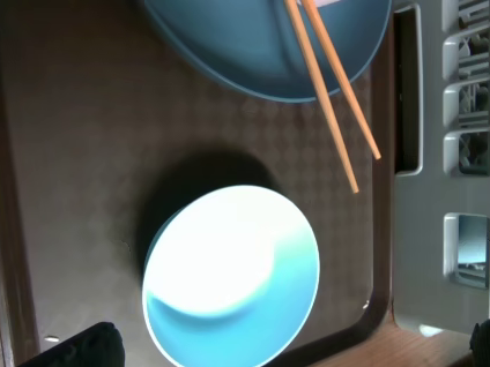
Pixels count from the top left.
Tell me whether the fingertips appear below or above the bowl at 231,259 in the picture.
In the picture, the fingertips are below the bowl at 231,259.
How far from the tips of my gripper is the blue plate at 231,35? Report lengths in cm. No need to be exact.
My estimate: 23 cm.
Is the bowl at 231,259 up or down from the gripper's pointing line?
It's down in the gripper's frame.
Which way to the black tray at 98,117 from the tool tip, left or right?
Left, that's it.
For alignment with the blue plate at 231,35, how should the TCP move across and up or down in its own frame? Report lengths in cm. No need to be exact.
It's 4 cm left and 7 cm up.
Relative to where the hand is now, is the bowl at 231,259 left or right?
That's left.
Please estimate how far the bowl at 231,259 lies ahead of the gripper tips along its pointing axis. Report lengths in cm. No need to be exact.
I'd say 16 cm.
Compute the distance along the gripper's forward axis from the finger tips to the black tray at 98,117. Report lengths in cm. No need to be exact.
I'd say 15 cm.
